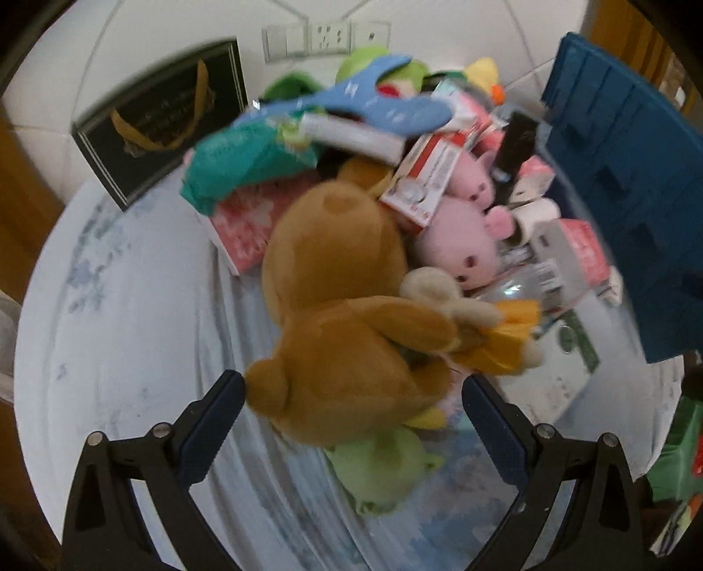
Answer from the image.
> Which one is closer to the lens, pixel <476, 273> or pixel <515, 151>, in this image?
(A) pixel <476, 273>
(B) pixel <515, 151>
(A)
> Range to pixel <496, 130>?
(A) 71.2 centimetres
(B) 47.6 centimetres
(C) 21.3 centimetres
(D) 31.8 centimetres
(D)
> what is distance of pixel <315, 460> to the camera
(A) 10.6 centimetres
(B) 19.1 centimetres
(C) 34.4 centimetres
(B)
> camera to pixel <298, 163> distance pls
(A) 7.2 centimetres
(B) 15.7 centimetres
(B)
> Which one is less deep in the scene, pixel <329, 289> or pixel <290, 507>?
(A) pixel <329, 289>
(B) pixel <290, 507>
(A)
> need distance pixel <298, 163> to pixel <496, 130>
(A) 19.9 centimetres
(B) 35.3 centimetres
(B)
